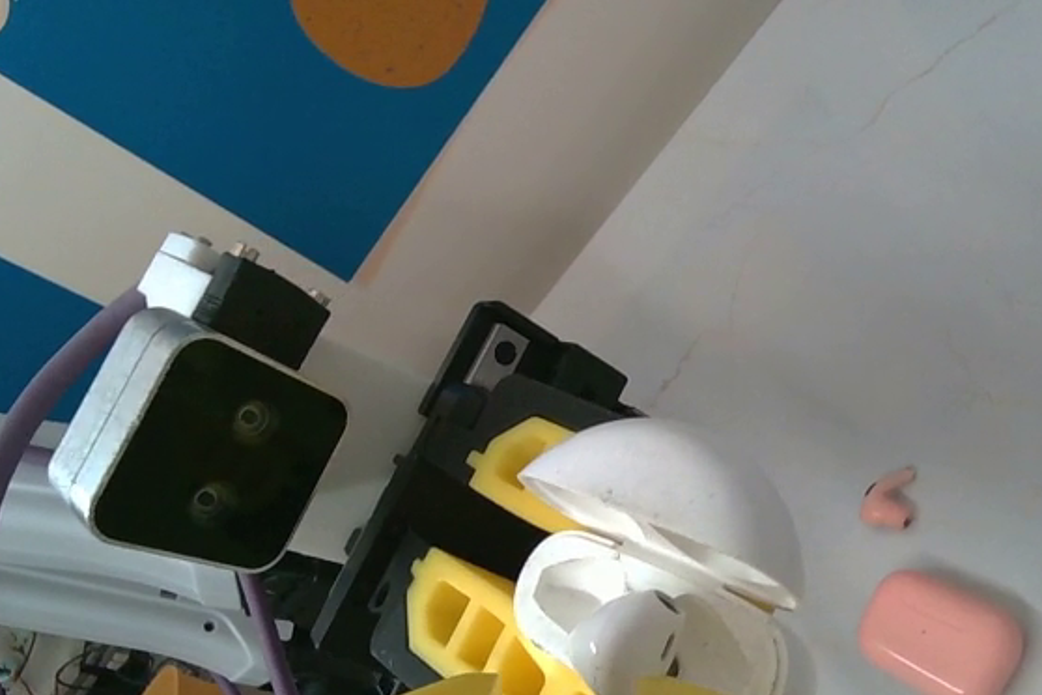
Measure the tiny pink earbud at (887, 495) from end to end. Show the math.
True size ≈ 2.6 cm
Opposite edges: (886, 527), (888, 473)
Apparent size = sqrt((888 - 886)^2 + (527 - 473)^2) = 54 px
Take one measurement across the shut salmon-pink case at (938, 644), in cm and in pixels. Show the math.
True size ≈ 4.5 cm
Opposite edges: (914, 686), (970, 589)
Apparent size = sqrt((970 - 914)^2 + (686 - 589)^2) = 112 px
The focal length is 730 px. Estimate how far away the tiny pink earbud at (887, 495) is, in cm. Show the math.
Depth = focal length * true size / apparent size = 730 * 2.6 / 54 = 35.1 cm
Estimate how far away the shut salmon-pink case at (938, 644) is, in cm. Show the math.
Depth = focal length * true size / apparent size = 730 * 4.5 / 112 = 29.3 cm
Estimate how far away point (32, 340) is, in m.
0.587
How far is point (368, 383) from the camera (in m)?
0.177
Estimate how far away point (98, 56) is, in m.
0.506
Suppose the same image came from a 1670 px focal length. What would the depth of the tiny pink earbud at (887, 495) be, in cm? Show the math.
Depth = focal length * true size / apparent size = 1670 * 2.6 / 54 = 80.4 cm
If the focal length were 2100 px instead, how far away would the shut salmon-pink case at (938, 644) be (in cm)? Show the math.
Depth = focal length * true size / apparent size = 2100 * 4.5 / 112 = 84.4 cm
